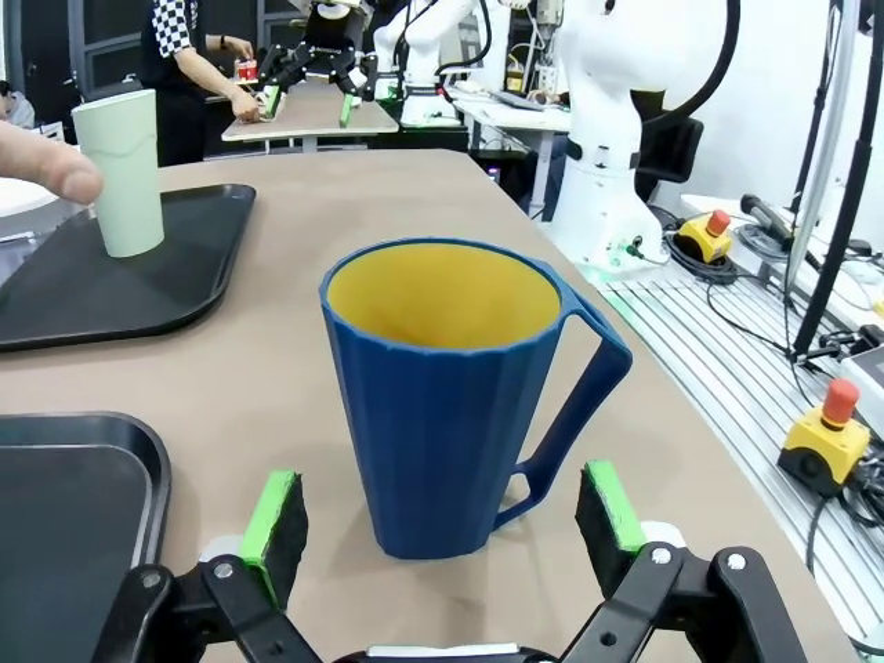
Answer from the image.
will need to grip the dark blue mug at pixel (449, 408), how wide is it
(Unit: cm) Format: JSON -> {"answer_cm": 9.8}
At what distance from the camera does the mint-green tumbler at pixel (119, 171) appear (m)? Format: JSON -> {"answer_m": 0.379}
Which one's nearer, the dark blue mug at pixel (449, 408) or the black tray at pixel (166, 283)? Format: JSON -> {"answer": "dark blue mug"}
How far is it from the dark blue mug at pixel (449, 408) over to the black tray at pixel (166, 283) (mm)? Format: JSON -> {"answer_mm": 341}
